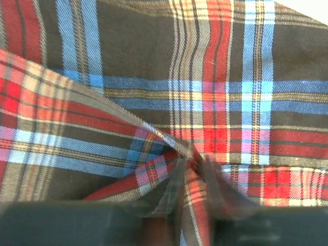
[INFO] the shirt at column 242, row 75 left/right from fingers: Right 3.2 centimeters.
[INFO] forward gap from the gripper tips along the tool axis to the shirt at column 242, row 75: 4.9 centimeters.
